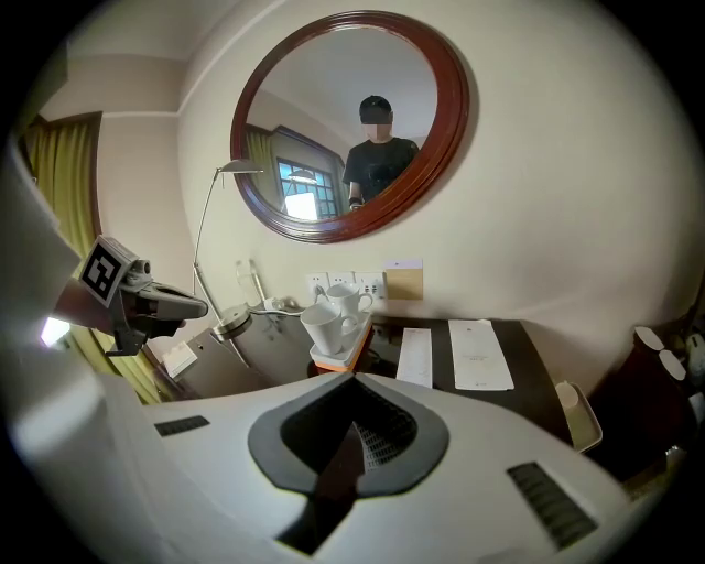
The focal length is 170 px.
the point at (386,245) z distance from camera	42.9 centimetres
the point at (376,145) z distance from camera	32.5 centimetres
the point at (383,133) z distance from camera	30.7 centimetres
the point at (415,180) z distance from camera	31.9 centimetres
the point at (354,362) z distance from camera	34.3 centimetres
